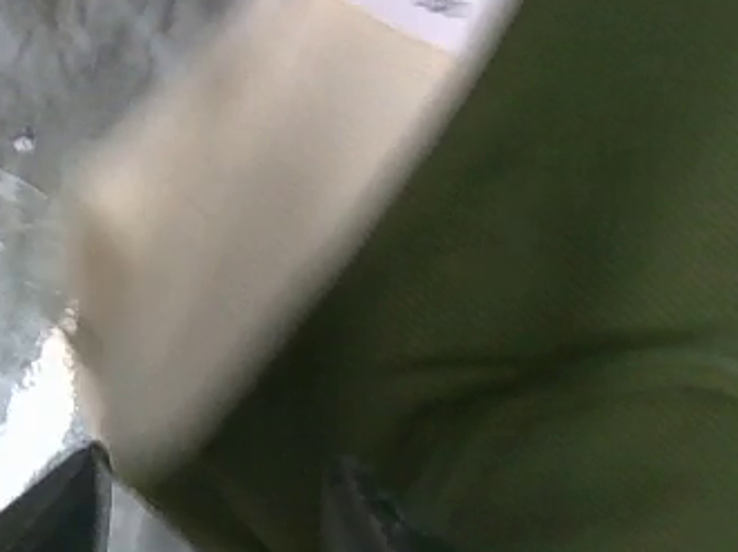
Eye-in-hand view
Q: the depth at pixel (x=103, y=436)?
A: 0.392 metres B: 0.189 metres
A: B: 0.189 metres
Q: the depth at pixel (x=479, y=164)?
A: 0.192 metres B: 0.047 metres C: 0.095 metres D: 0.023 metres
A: A: 0.192 metres
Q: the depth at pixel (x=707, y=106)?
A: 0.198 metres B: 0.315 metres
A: A: 0.198 metres
